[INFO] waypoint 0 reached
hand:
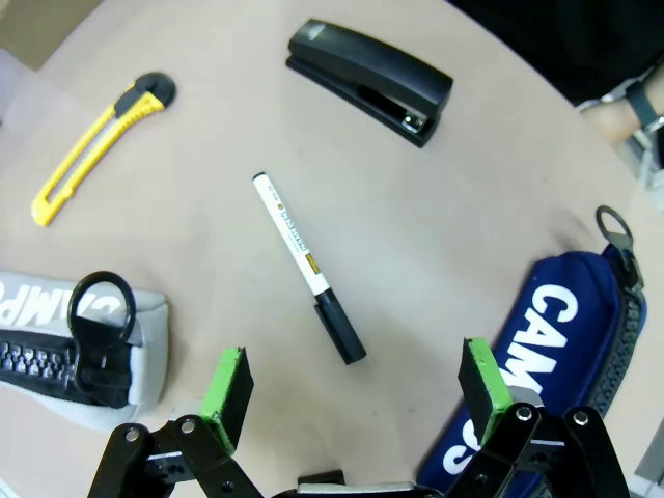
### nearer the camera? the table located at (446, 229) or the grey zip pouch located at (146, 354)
The grey zip pouch is nearer the lens.

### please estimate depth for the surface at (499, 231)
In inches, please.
Estimated at 10.4 inches.

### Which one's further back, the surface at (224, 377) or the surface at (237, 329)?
I think the surface at (237, 329).

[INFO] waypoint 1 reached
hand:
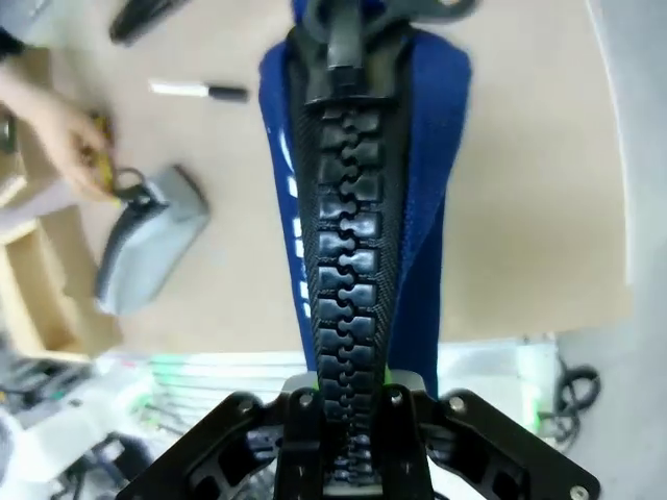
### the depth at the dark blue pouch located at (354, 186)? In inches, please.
Around 3.2 inches.

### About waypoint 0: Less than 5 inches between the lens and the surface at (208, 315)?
no

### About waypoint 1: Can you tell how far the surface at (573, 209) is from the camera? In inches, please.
Depth: 12.0 inches.

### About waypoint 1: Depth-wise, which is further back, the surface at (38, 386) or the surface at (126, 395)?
The surface at (38, 386), it's more distant.

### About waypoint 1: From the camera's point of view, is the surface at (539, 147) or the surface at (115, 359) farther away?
It's the surface at (115, 359).

